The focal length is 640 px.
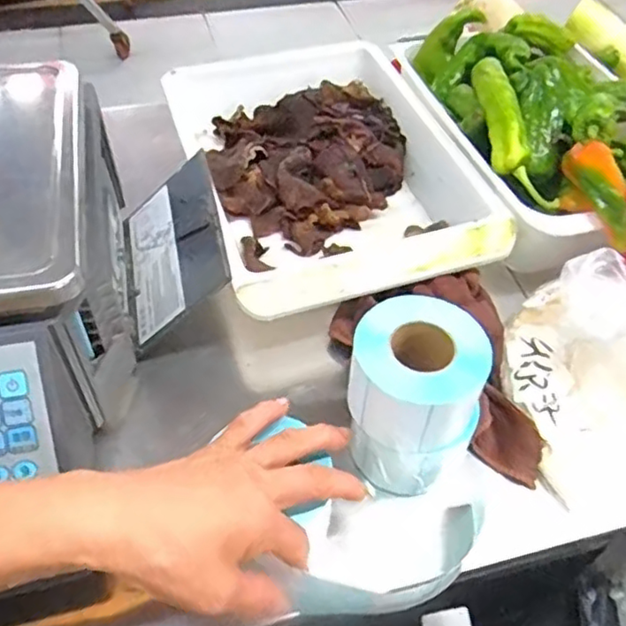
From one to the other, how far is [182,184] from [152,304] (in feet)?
0.399

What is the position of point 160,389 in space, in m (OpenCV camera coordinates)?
(-0.128, 0.064, 0.536)

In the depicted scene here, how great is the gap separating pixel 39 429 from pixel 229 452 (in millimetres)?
113

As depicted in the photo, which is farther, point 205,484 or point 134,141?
point 134,141

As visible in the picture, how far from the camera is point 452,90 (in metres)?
0.692

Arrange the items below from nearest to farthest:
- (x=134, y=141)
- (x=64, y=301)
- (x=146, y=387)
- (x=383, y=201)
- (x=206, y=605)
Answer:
(x=206, y=605) < (x=64, y=301) < (x=146, y=387) < (x=383, y=201) < (x=134, y=141)

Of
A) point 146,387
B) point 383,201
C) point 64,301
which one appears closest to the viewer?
point 64,301

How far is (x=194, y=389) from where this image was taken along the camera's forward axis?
54.2 centimetres

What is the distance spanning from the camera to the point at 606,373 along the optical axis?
47.2cm

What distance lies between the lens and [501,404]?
18.98 inches

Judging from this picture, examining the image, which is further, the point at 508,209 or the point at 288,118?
the point at 288,118

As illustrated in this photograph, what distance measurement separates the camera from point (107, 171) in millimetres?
600

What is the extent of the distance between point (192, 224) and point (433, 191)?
25.9cm

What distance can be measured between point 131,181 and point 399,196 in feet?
1.016

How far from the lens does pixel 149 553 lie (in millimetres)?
306

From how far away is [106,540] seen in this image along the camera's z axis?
301mm

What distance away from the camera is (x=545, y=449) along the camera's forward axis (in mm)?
467

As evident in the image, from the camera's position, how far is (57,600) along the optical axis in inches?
16.28

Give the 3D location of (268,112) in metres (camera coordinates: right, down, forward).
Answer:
(-0.051, -0.228, 0.728)

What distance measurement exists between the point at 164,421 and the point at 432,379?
257mm

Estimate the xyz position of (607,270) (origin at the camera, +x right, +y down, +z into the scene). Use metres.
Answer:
(0.214, -0.031, 0.464)

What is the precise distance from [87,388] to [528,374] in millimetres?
330

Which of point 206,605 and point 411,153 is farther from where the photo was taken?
point 411,153
